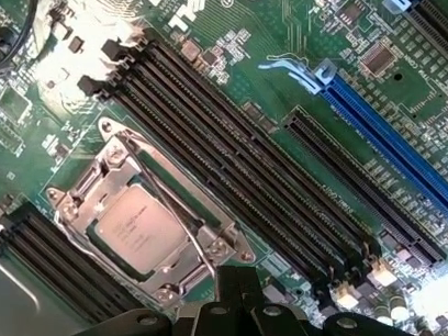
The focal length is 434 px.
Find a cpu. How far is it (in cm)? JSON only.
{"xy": [139, 227], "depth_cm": 22.3}
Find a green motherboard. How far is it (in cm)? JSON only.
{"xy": [215, 16], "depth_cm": 18.2}
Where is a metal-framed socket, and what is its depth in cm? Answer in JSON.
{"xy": [100, 177], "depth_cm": 22.3}
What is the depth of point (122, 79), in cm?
19.8
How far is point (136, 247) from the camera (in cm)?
22.8
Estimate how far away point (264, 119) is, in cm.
19.1
